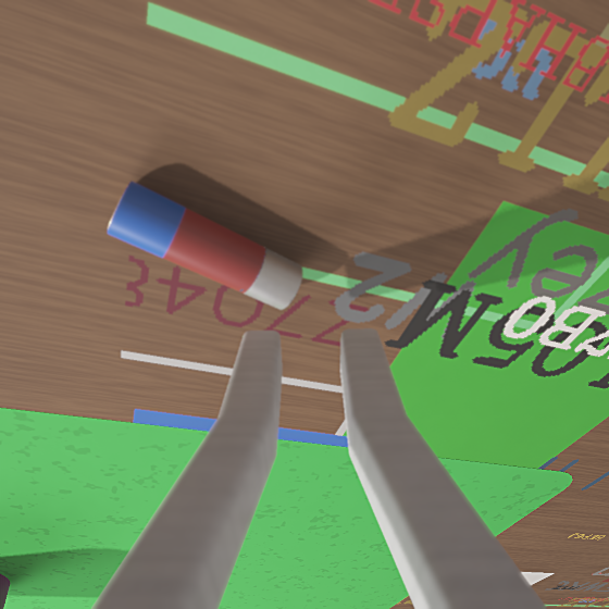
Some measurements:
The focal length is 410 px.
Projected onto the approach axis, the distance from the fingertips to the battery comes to 0.8 centimeters.
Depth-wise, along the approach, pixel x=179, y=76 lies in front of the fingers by 1.7 centimeters.
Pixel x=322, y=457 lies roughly 10.7 centimeters from the fingertips.
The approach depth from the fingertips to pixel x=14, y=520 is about 3.4 centimeters.
